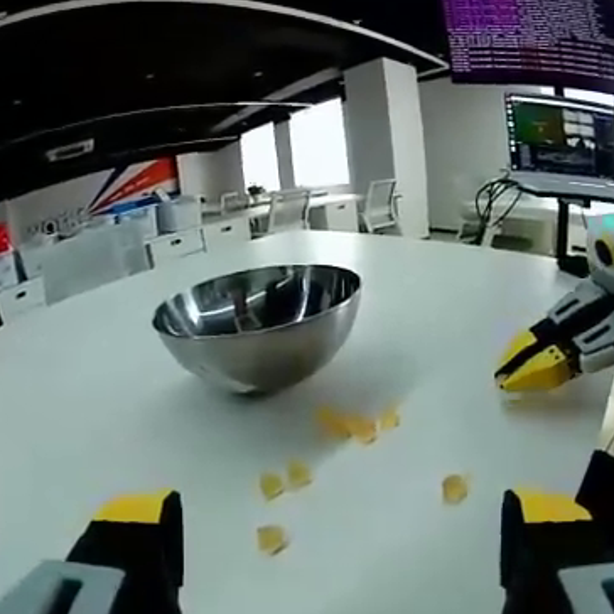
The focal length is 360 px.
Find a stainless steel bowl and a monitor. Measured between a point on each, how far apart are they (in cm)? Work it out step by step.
Stainless steel bowl: pixel (252, 343), depth: about 25.0 cm
Monitor: pixel (559, 137), depth: about 71.6 cm
Difference in the image plane: about 80.7 cm
Depth difference = 71.6 - 25.0 = 46.6 cm
Straight-line distance = sqrt(difference in the image plane^2 + depth difference^2) = sqrt(80.7^2 + 46.6^2) = 93.2 cm
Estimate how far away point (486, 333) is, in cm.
40.7
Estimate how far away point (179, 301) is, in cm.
35.2
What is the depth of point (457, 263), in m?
0.72
